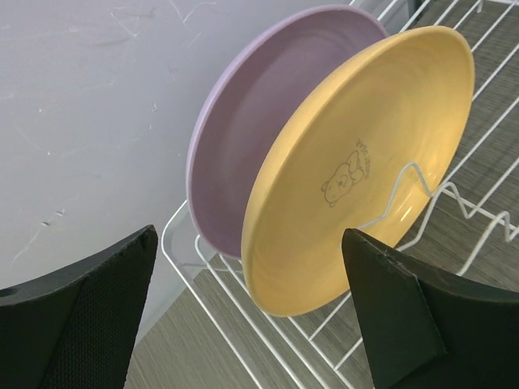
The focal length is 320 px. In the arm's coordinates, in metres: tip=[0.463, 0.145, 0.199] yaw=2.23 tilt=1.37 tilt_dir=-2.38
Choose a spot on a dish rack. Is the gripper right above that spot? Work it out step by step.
Dish rack: pixel (473, 194)
Where the gripper would land: (254, 236)
Gap right in the picture ≈ 0.122 m
Gap up in the picture ≈ 0.070 m
Picture right, in the arm's axes = (cos(yaw), sin(yaw)) = (cos(2.23), sin(2.23)) = (-0.612, 0.790)
Picture up, in the arm's axes = (-sin(yaw), cos(yaw)) = (-0.790, -0.612)
Move = gap right · picture right + gap up · picture up = 0.122 · (-0.612, 0.790) + 0.070 · (-0.790, -0.612) = (-0.130, 0.054) m
Target = tip + move = (0.463, 0.145) + (-0.130, 0.054) = (0.333, 0.199) m
Length of the move = √((-0.130)² + 0.054²) = 0.141 m
Lined up (within 0.02 m)? 0.141 ≥ 0.02, so no
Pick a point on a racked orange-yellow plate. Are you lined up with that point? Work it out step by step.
Racked orange-yellow plate: pixel (392, 109)
Where the gripper would land: (254, 236)
Gap right in the picture ≈ 0.073 m
Gap up in the picture ≈ 0.089 m
Picture right, in the arm's axes = (cos(yaw), sin(yaw)) = (cos(2.23), sin(2.23)) = (-0.612, 0.790)
Picture up, in the arm's axes = (-sin(yaw), cos(yaw)) = (-0.790, -0.612)
Move = gap right · picture right + gap up · picture up = 0.073 · (-0.612, 0.790) + 0.089 · (-0.790, -0.612) = (-0.115, 0.003) m
Target = tip + move = (0.463, 0.145) + (-0.115, 0.003) = (0.348, 0.148) m
Length of the move = √((-0.115)² + 0.003²) = 0.115 m
Lined up (within 0.02 m)? 0.115 ≥ 0.02, so no
